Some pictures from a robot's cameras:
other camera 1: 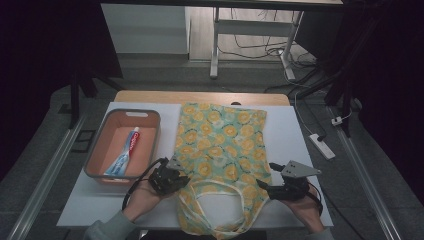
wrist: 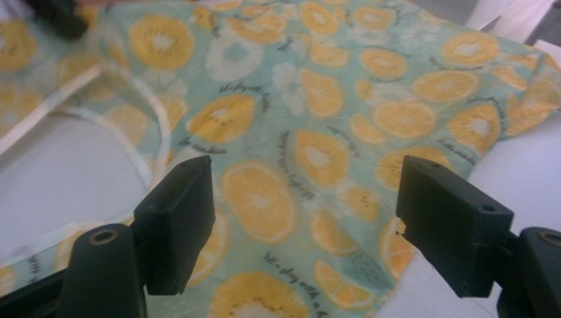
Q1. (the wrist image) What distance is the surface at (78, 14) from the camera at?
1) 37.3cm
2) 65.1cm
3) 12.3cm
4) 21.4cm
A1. 4) 21.4cm

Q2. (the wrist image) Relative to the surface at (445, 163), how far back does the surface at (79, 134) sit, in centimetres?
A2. 3.3cm

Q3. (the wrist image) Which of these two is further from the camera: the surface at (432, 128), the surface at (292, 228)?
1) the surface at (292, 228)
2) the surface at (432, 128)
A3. 2) the surface at (432, 128)

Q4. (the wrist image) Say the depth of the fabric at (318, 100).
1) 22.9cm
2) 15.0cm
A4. 1) 22.9cm

